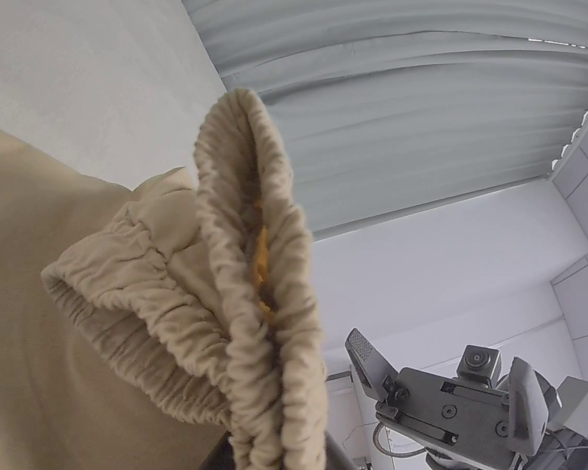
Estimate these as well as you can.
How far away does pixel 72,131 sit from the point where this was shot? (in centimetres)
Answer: 17.7 cm
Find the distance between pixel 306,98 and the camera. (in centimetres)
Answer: 120.2 cm
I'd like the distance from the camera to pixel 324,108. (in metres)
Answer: 1.259 m
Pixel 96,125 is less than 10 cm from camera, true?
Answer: no
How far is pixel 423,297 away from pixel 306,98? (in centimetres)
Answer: 162.5 cm
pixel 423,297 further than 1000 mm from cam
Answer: yes
